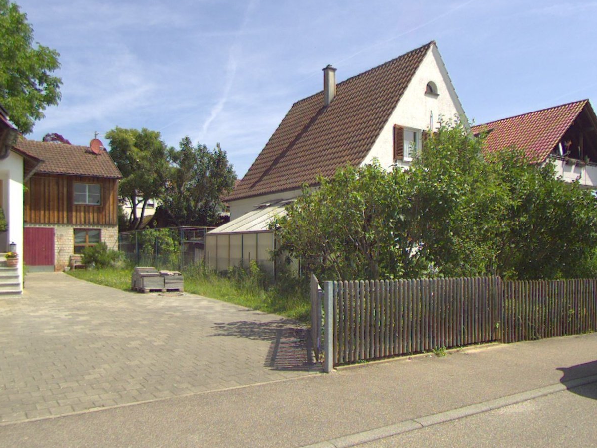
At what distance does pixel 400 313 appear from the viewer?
22.8 feet

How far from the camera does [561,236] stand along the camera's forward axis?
1065 cm

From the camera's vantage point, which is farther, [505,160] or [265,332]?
[505,160]

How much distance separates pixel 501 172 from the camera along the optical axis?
10.7 m

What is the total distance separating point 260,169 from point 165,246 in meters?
5.62

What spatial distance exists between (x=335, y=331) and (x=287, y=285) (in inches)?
252

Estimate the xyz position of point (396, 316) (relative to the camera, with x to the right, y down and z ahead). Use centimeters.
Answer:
(139, 128, 708)

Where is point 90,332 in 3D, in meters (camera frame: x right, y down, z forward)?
(-3.35, 1.68, 7.59)

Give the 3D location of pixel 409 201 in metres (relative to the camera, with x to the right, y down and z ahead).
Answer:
(2.01, -0.39, 9.13)

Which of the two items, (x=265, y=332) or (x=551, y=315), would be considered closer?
(x=265, y=332)

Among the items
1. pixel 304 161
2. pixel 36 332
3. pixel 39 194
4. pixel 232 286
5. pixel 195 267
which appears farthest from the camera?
pixel 39 194

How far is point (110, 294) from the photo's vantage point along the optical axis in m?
12.4

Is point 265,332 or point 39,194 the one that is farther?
point 39,194

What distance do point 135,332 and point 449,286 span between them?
502 centimetres

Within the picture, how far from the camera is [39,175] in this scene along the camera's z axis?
2410 centimetres

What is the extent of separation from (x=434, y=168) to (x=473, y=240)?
219cm

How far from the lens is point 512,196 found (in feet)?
29.9

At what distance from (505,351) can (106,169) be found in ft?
76.8

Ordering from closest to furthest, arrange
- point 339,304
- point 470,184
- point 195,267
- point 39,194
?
1. point 339,304
2. point 470,184
3. point 195,267
4. point 39,194

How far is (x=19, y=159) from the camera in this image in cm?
1368

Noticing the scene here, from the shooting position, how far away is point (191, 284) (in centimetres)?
1456

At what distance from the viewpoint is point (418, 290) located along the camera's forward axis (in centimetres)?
717

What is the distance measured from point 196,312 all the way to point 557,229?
793 cm
